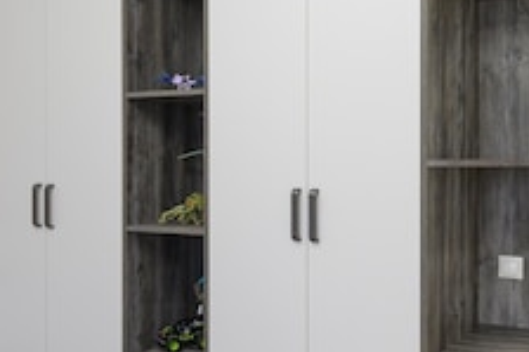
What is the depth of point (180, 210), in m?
2.58
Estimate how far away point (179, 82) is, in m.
2.56
